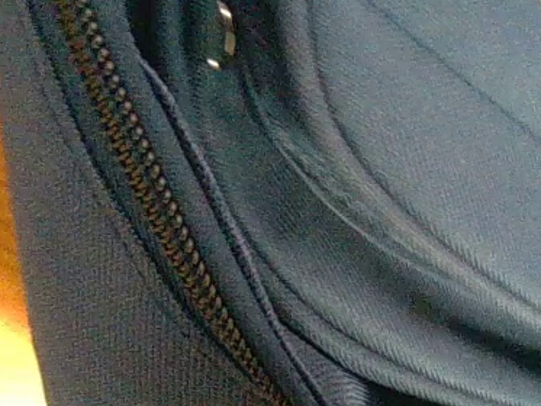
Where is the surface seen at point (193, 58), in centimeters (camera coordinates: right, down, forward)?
(-1.8, -3.4, 14.0)

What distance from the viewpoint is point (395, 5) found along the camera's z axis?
158 mm

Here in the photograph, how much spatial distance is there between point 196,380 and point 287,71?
7.5 centimetres

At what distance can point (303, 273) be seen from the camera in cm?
13.6

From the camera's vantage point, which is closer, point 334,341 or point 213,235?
point 213,235

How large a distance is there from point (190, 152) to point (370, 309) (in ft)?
0.214

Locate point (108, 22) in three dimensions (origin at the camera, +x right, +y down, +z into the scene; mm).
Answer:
(-27, -30, 100)

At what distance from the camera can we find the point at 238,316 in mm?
96

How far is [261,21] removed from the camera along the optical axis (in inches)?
5.58

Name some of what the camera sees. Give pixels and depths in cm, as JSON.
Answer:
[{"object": "dark zipper", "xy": [141, 192], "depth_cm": 10.1}]

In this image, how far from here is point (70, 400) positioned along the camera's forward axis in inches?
4.63

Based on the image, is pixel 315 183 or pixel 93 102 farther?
pixel 315 183

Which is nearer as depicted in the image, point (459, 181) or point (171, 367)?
point (171, 367)

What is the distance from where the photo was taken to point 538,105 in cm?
17.9

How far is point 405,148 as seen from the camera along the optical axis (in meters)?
0.152

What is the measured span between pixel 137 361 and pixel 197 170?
4.0cm

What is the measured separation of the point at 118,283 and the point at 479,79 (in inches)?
4.85

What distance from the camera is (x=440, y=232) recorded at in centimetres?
15.1
